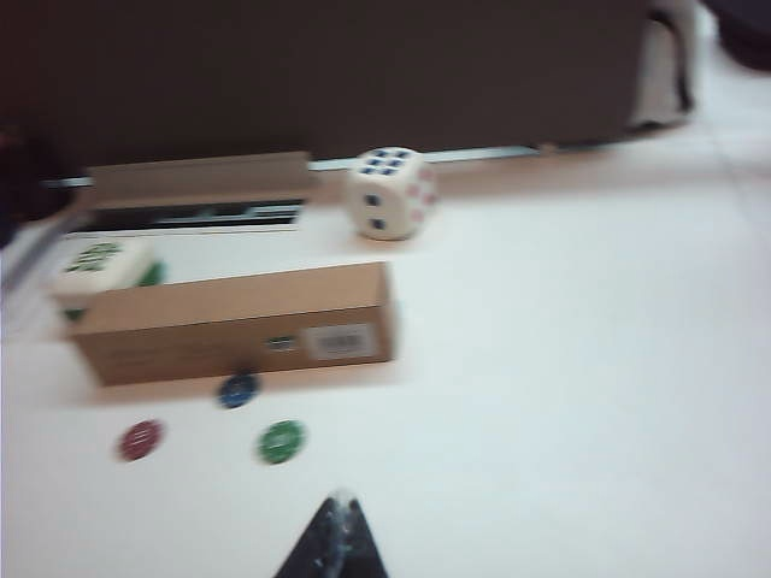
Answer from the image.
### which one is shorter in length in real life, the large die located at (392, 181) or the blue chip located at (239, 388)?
The blue chip.

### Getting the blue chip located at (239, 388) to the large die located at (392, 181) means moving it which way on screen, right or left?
Right.

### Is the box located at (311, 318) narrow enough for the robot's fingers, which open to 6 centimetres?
No.

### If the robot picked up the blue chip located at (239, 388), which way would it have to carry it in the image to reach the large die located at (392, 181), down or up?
Up.

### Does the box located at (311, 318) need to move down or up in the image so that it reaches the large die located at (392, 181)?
Up.

